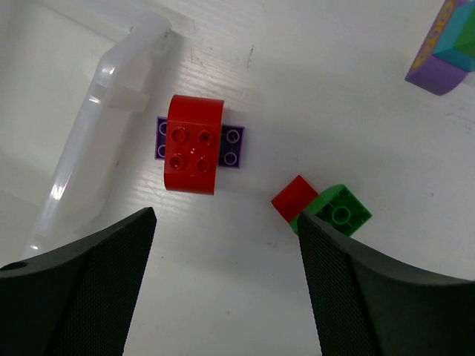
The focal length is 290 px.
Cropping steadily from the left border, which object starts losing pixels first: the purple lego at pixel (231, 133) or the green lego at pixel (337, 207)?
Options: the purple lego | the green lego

the purple lego

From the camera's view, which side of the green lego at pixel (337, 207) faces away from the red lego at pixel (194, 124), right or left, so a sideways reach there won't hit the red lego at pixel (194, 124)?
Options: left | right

right

